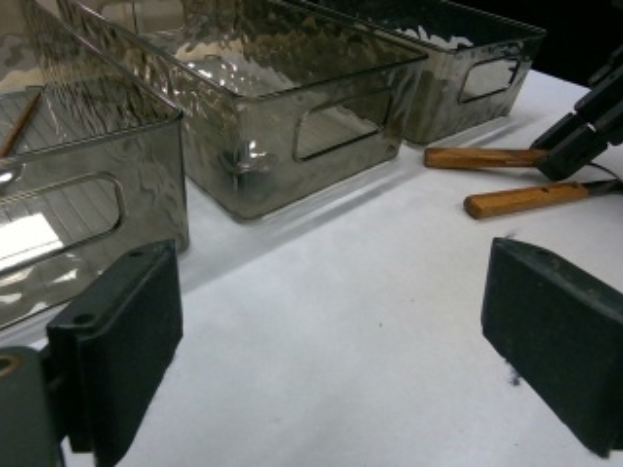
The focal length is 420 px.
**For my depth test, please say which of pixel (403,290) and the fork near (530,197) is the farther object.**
the fork near (530,197)

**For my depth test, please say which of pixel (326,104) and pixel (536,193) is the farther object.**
pixel (536,193)

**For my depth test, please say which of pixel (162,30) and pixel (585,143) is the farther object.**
pixel (162,30)

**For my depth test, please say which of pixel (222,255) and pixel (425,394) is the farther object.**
pixel (222,255)

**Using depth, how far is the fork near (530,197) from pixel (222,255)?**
206 mm

